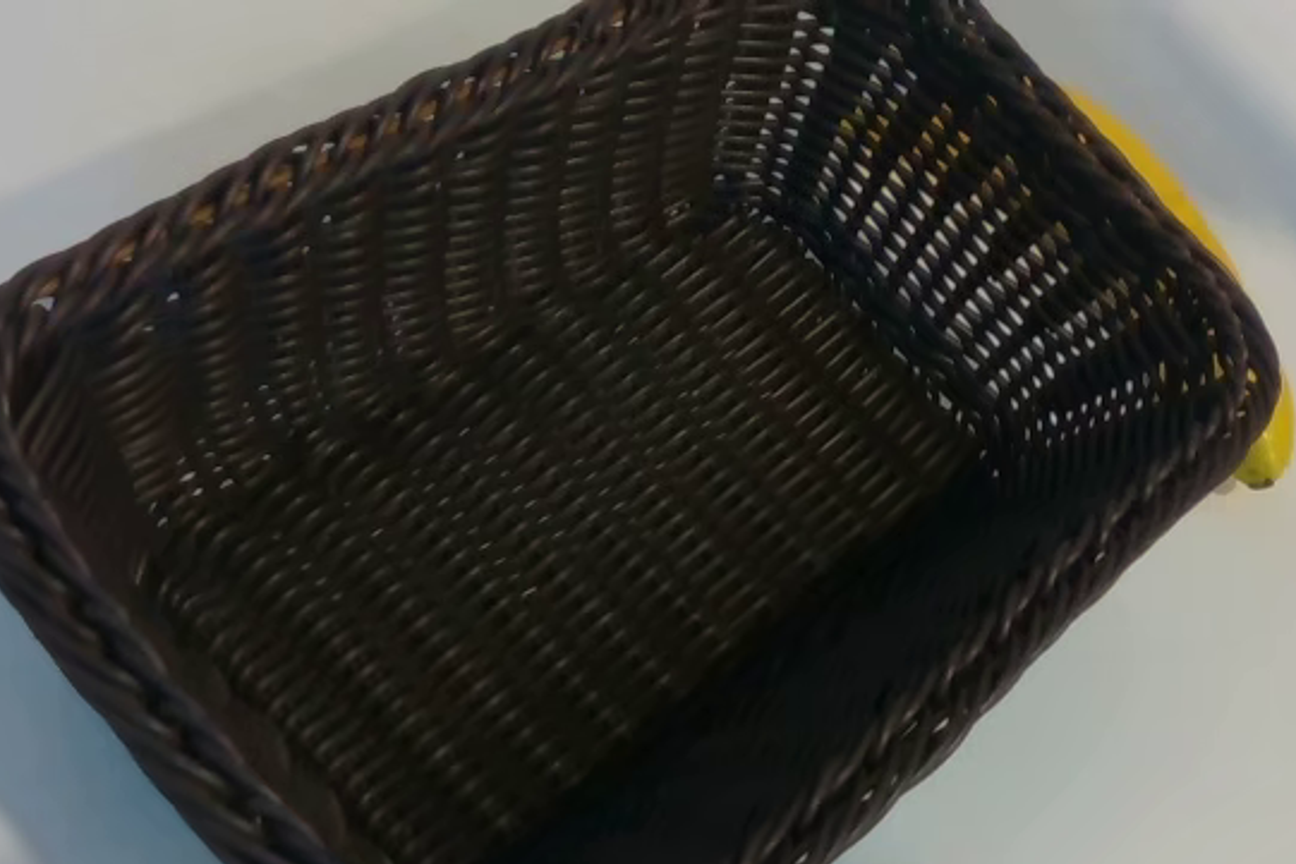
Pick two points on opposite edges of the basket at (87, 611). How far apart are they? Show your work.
Physical size ≈ 14.4 cm
Opposite edges: (327, 120), (918, 782)
Size in pixels = √((918 − 327)² + (782 − 120)²) = 887 px
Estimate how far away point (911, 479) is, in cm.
27.5
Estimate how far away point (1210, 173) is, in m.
0.358
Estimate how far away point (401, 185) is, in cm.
21.7
